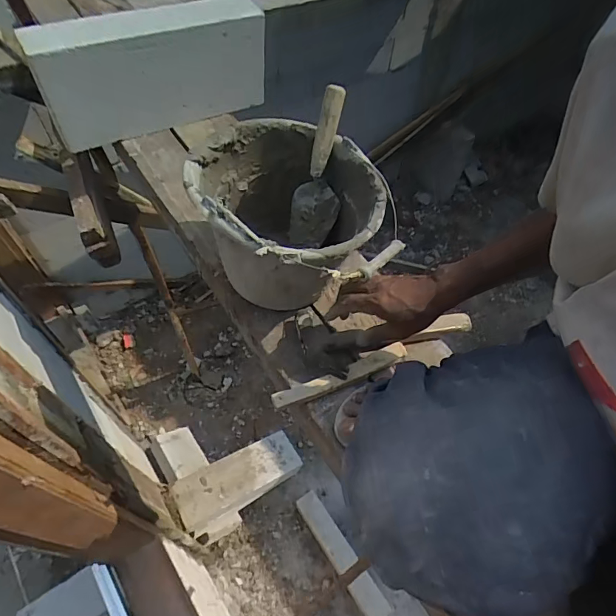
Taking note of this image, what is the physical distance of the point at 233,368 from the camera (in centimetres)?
282.4

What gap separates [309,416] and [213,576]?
191.4 cm

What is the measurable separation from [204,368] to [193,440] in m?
0.497

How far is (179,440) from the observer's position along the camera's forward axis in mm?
2431

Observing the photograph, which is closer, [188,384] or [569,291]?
[569,291]

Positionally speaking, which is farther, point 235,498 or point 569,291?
point 235,498

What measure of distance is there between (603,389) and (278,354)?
1.585ft

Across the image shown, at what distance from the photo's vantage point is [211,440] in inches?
99.75

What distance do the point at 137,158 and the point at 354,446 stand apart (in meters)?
0.884

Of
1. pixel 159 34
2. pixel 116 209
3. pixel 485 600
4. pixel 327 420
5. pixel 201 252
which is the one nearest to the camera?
pixel 485 600

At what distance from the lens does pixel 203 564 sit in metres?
2.105

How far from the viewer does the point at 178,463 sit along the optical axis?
7.572 feet

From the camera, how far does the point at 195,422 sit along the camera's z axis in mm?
2615

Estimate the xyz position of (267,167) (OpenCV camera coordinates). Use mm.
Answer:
(-70, -239, 732)

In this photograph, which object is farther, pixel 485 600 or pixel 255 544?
pixel 255 544

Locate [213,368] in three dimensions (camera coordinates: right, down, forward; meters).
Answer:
(-0.619, 0.395, 2.827)

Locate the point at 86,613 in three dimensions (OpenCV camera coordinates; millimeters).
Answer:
(-1022, 1411, 1987)

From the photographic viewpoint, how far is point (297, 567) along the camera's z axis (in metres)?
2.181

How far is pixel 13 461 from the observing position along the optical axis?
0.613 m

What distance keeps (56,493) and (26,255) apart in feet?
7.032

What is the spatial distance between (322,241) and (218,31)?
596mm

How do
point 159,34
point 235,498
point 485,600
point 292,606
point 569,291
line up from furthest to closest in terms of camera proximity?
point 292,606 > point 235,498 > point 159,34 > point 569,291 > point 485,600

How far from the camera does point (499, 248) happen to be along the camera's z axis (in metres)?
0.541
